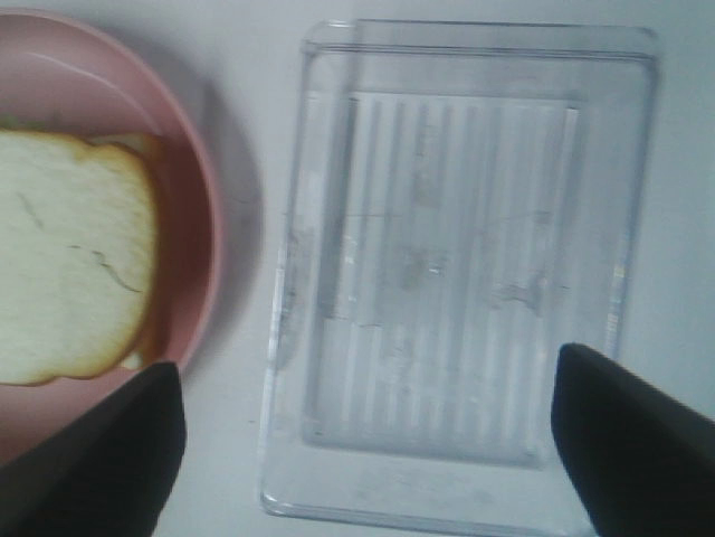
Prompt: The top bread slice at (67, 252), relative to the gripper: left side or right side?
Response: left

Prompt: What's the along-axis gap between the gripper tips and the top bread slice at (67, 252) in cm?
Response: 11.1

